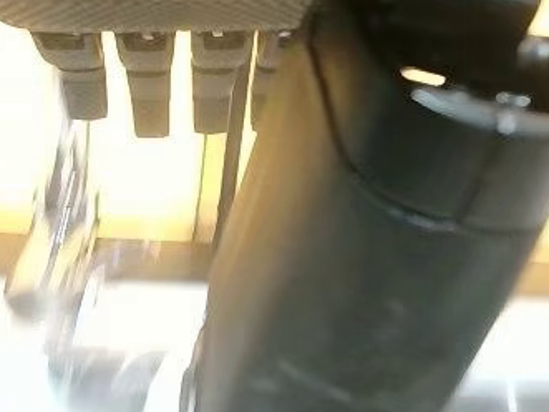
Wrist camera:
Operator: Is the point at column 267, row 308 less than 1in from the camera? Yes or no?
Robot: No.
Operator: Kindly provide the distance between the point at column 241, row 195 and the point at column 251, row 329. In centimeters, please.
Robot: About 1.9cm.
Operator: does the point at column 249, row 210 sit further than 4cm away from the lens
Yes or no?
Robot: Yes.
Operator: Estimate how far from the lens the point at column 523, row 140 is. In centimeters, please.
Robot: About 5.2cm.
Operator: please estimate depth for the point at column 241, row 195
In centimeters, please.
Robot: About 7.4cm.
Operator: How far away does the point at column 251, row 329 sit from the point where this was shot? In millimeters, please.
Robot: About 73mm.
